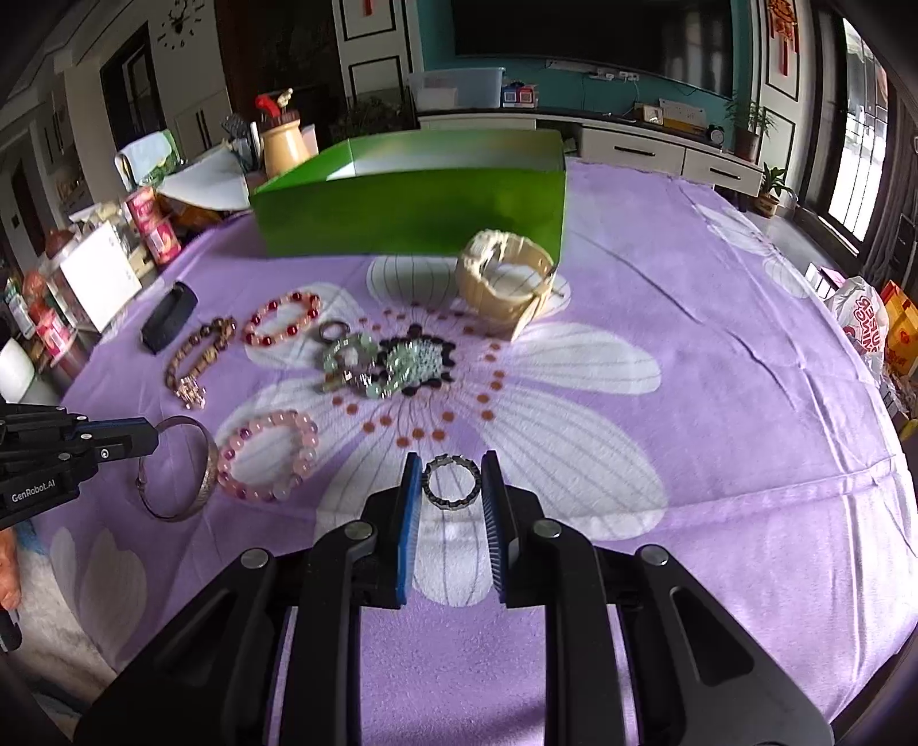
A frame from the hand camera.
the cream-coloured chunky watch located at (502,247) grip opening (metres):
0.058
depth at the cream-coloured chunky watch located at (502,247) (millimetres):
224
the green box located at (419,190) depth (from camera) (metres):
0.229
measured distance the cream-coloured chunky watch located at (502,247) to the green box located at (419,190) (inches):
2.9
